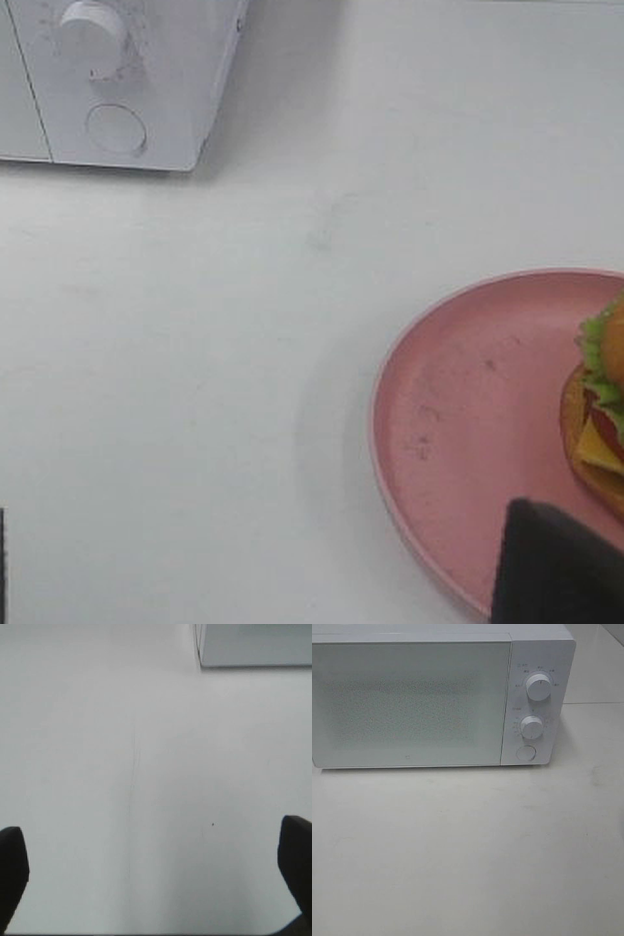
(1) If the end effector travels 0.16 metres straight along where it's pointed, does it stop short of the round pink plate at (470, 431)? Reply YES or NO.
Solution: YES
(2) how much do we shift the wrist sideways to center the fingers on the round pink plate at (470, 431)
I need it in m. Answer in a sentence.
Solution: Measured sideways from the fingers, the position of the round pink plate at (470, 431) is 0.111 metres to the right.
